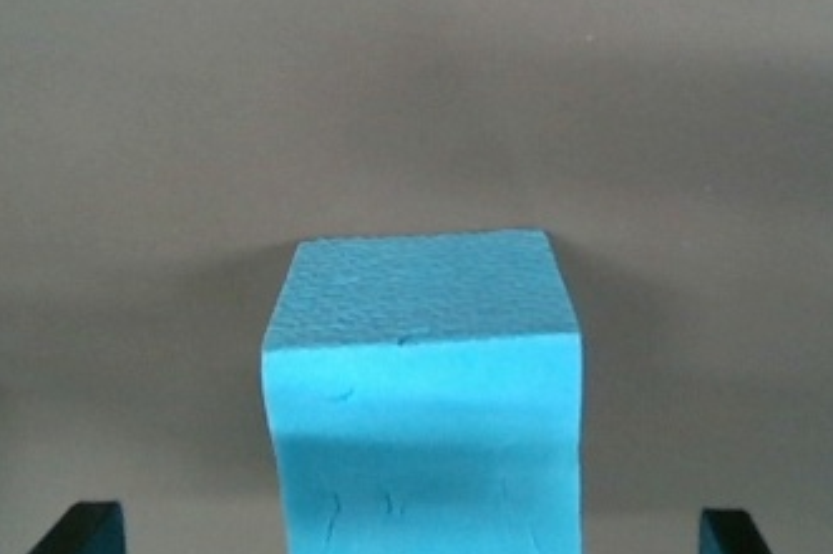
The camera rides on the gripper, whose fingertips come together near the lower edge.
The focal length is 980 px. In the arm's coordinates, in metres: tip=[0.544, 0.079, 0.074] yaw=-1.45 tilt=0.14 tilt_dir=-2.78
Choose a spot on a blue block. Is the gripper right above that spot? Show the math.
Blue block: at (424, 426)
Spot straight below the gripper: (422, 462)
Gap right in the picture ≈ 0.000 m
Gap up in the picture ≈ 0.008 m
Picture right, in the arm's axes = (cos(yaw), sin(yaw)) = (cos(-1.45), sin(-1.45)) = (0.121, -0.993)
Picture up, in the arm's axes = (-sin(yaw), cos(yaw)) = (0.993, 0.121)
Move = gap right × picture right + gap up × picture up = 0.000 × (0.121, -0.993) + 0.008 × (0.993, 0.121) = (0.008, 0.001) m
Goal = tip + move = (0.544, 0.079) + (0.008, 0.001) = (0.552, 0.080) m
Distance to move = √(0.008² + 0.001²) = 0.008 m
Lined up (within 0.02 m)? 0.008 < 0.02, so yes
